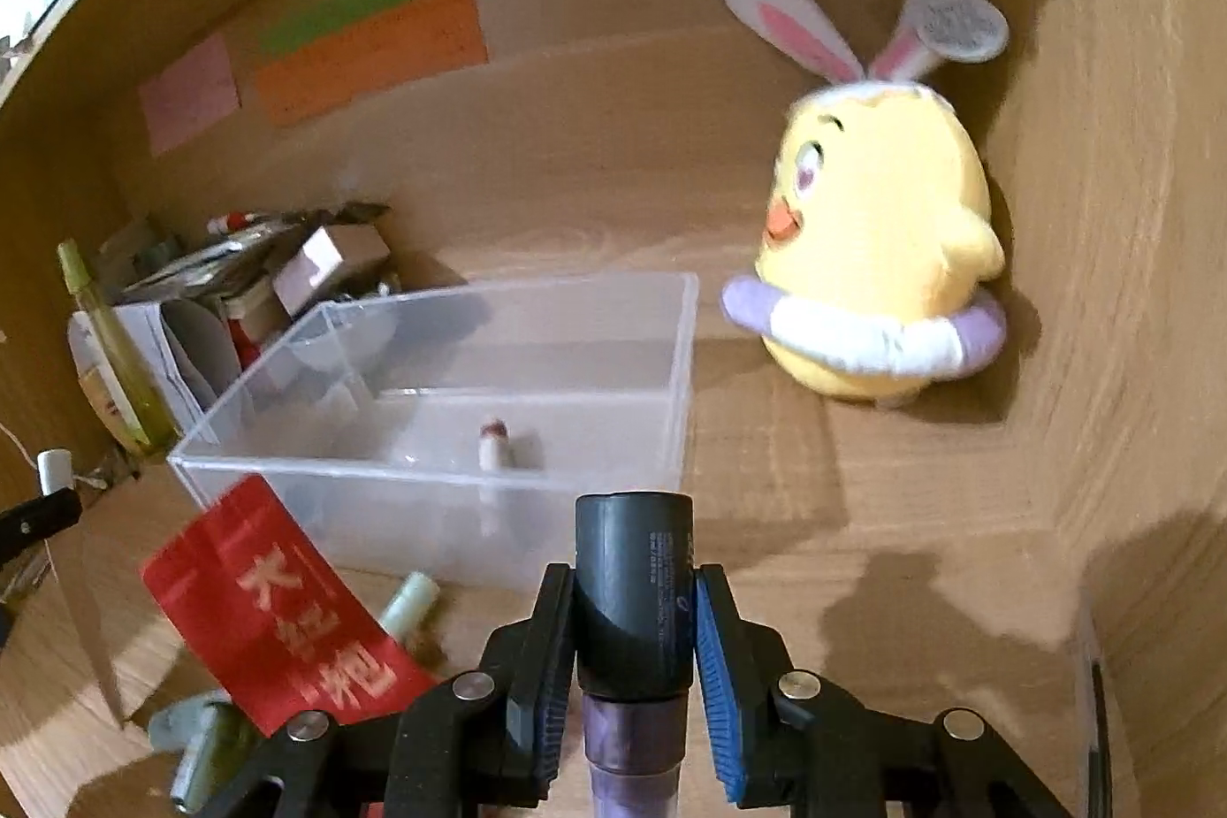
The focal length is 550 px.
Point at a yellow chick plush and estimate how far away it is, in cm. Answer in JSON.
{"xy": [876, 217], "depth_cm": 21.3}
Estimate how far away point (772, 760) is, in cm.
6.6
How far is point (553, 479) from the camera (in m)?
0.173
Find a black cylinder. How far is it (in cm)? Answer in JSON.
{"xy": [630, 538], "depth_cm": 10.4}
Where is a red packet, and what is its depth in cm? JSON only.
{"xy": [252, 597], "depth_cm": 12.9}
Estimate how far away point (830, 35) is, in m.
0.234
